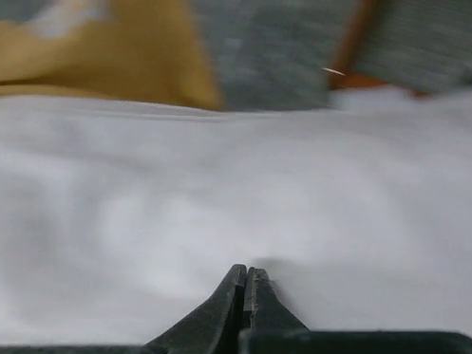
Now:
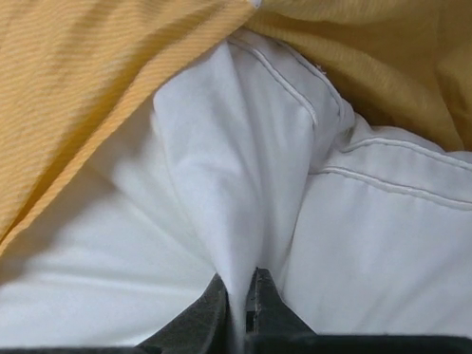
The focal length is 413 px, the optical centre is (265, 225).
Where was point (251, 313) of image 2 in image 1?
on the gripper
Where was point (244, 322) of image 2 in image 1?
on the gripper
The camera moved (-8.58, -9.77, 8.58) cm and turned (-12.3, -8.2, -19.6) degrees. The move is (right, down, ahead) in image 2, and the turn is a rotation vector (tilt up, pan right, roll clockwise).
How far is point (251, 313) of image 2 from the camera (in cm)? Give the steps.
Same point in image 1: it moves with the camera, so can't triangulate
Estimated depth ≈ 10.0 cm
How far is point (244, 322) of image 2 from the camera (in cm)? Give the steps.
Same point in image 1: it moves with the camera, so can't triangulate
Estimated depth ≈ 9.2 cm
